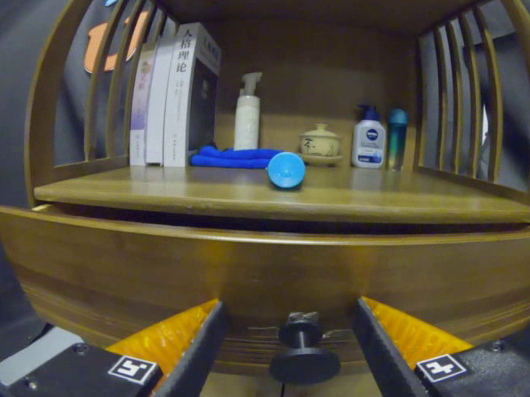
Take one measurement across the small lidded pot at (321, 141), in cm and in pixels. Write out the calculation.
Physical size ≈ 7.4 cm
Opposite edges: (299, 145), (340, 144)
Size in the image = √((340 - 299)² + (145 - 144)²) = 41 px
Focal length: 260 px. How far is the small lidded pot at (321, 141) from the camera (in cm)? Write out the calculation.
Depth = focal length × physical size / size in the image = 260 × 7.4 / 41 = 46.9 cm
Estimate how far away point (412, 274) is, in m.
0.145
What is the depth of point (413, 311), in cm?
15.3
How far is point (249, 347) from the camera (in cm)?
15.5
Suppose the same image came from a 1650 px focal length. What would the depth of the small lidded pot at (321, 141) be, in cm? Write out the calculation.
Depth = focal length × physical size / size in the image = 1650 × 7.4 / 41 = 297.8 cm
